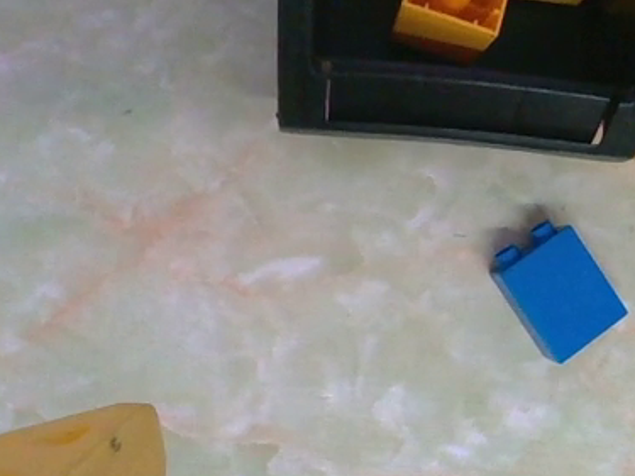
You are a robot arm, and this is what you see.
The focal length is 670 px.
**Question:** Which way along the left-right axis of the frame is the hand from the black bin located at (x=452, y=107)?
**Answer:** left

**Question:** Is the gripper currently left of the loose blue lego located at (x=557, y=293)? Return a boolean.
**Answer:** True

**Question:** moving the gripper 20 cm forward: do the fingertips end up past the black bin located at (x=452, y=107)? Return a boolean.
**Answer:** True

**Question:** To head to the loose blue lego located at (x=557, y=293), should the black bin located at (x=452, y=107) move down or up in the image?
**Answer:** down

**Question:** After the gripper moves 9 cm in its pointing direction, are the fingertips beyond the point level with the loose blue lego located at (x=557, y=293)? Return a boolean.
**Answer:** False

